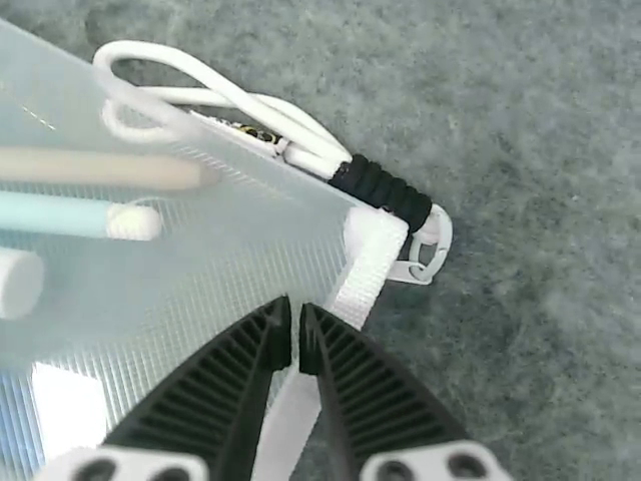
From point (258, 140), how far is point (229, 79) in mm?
30

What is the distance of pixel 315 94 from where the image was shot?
166mm

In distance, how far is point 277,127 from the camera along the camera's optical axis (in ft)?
0.508

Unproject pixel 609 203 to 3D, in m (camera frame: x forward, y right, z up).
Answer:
(0.162, 0.100, 0.013)

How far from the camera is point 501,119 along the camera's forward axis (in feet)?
0.550

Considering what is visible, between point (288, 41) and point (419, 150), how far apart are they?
0.211 feet

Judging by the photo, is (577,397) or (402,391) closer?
(402,391)

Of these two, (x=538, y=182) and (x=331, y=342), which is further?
(x=538, y=182)

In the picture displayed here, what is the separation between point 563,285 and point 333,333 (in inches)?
3.42

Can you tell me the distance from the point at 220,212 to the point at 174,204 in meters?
0.015

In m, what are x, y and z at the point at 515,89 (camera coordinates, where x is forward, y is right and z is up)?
(0.171, 0.070, 0.057)

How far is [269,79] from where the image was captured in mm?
166

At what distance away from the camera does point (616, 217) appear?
6.35 inches

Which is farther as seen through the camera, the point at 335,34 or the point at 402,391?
the point at 335,34

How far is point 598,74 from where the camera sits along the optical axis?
0.575 feet

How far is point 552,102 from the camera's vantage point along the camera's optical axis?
0.171m

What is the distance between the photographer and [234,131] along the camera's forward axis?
154 millimetres

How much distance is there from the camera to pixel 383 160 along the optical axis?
0.161 meters

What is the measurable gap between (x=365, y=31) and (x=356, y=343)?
0.121 metres

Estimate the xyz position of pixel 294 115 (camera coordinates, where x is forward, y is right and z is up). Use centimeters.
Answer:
(16.0, -1.2, 4.4)

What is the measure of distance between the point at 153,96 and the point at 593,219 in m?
0.158
